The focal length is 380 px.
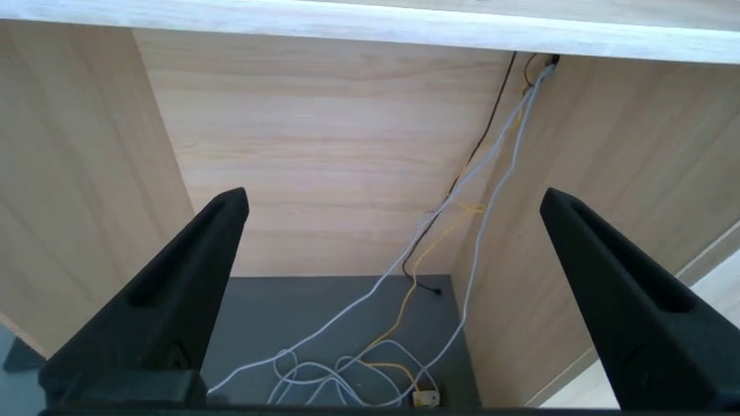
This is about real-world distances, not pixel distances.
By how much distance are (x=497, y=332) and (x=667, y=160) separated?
0.550 m

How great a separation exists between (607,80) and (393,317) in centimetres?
77.5

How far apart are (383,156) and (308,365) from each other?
0.575m

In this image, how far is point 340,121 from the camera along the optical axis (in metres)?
0.780

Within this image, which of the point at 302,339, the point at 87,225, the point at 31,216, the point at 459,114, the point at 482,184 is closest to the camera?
the point at 31,216

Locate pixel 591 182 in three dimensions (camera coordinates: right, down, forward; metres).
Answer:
(0.349, -0.064, 0.598)

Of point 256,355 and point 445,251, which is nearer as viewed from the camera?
point 256,355

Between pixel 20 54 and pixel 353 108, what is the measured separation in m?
0.495

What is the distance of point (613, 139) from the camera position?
553 millimetres

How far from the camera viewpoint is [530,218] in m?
0.763

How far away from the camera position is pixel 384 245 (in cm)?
107.5

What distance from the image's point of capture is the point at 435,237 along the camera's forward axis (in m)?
1.065

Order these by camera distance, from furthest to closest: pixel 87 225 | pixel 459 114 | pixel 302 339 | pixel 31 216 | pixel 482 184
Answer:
pixel 302 339
pixel 482 184
pixel 459 114
pixel 87 225
pixel 31 216

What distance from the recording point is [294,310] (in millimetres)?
1077

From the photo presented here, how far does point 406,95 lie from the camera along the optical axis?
2.462 feet

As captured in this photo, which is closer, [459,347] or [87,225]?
[87,225]

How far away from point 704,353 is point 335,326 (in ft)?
3.419

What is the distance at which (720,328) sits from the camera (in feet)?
0.257

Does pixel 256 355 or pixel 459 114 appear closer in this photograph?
pixel 459 114

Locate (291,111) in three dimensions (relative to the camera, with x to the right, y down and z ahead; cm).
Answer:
(-15.4, -21.8, 75.0)

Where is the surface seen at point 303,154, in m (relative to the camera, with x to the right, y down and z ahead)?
(-0.144, -0.146, 0.827)

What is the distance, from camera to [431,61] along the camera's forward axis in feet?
2.318

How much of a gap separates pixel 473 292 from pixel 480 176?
32.3 cm
